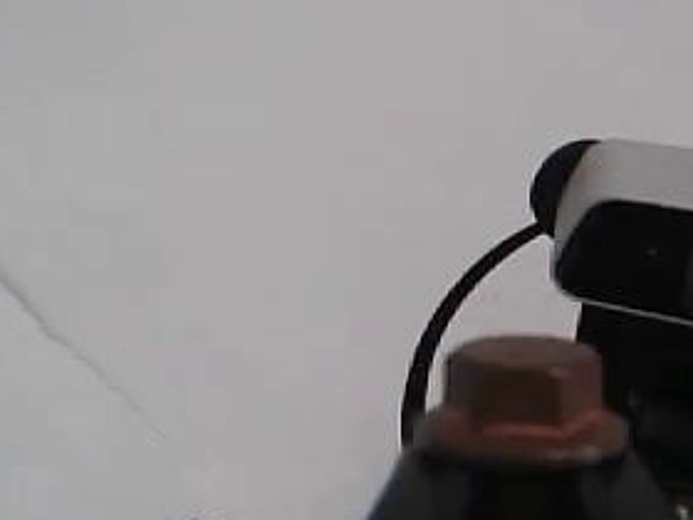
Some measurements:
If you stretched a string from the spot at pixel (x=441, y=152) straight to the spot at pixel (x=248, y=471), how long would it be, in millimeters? About 230mm apart.
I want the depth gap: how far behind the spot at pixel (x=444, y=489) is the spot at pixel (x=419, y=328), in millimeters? The spot at pixel (x=419, y=328) is farther by 602mm.
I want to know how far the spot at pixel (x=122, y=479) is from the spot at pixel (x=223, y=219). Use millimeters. Straight line: 151mm.
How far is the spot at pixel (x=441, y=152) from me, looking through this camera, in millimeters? The camera is 673mm from the spot at pixel (x=441, y=152).
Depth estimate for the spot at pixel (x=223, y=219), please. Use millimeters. 704mm, roughly.
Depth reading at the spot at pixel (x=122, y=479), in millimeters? Estimated at 694mm.
